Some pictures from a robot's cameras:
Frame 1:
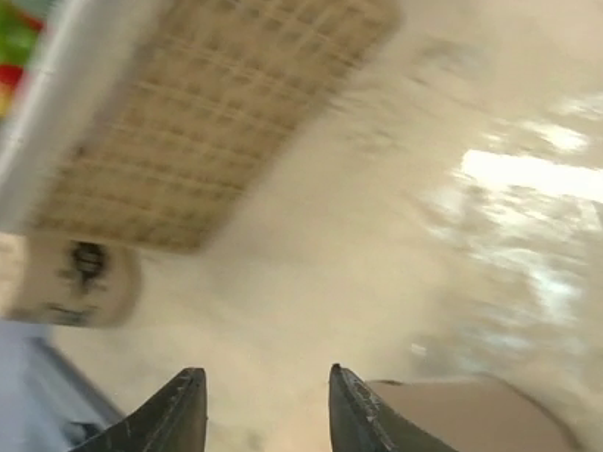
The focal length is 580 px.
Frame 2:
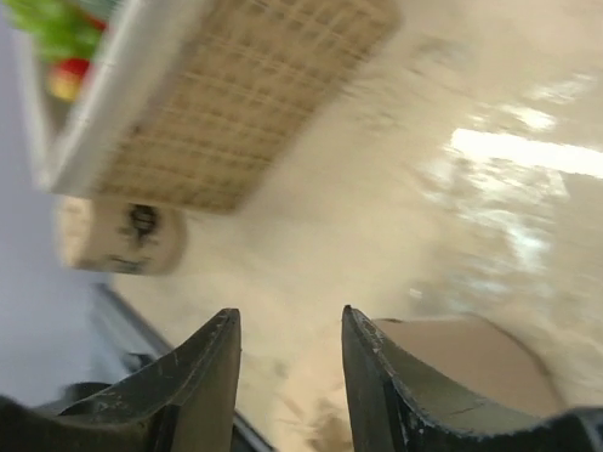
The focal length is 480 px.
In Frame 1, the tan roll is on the left.
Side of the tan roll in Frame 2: left.
